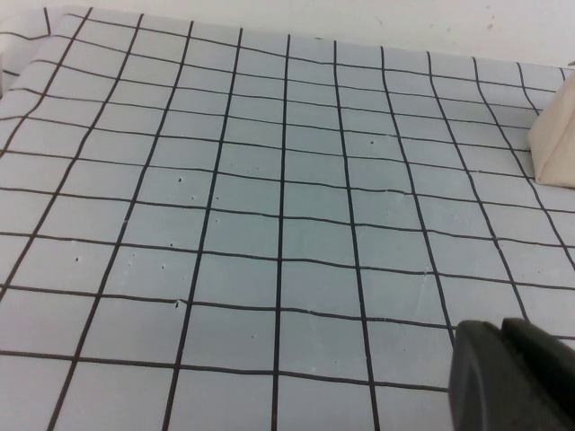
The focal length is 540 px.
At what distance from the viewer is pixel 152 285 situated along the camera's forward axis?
299 millimetres

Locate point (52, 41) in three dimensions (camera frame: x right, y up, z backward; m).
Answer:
(-0.204, 0.159, -0.481)

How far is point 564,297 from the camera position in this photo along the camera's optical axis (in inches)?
12.95

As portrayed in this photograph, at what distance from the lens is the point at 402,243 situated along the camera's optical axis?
1.138 feet

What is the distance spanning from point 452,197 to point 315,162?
0.101 metres

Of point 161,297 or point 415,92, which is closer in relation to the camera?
point 161,297

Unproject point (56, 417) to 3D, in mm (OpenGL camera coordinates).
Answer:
(-100, -86, -240)

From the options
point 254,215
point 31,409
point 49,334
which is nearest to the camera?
point 31,409

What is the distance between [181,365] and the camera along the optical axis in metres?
0.265

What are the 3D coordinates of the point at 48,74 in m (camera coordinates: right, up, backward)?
(-0.191, 0.121, -0.445)

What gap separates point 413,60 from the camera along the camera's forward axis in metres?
0.538

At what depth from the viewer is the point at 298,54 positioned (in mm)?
520

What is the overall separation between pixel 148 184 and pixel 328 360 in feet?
0.558

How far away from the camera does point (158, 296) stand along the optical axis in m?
0.294

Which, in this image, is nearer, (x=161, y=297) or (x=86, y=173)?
(x=161, y=297)

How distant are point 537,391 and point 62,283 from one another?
0.263 m

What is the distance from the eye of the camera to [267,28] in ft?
1.766

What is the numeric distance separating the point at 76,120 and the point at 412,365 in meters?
0.292

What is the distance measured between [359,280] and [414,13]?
324 millimetres

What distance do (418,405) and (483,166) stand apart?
223 millimetres

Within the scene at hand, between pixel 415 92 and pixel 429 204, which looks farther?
pixel 415 92

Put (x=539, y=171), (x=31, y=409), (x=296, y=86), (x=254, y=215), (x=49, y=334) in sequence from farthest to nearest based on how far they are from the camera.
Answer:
(x=296, y=86)
(x=539, y=171)
(x=254, y=215)
(x=49, y=334)
(x=31, y=409)

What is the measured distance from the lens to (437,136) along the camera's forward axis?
44.5 centimetres
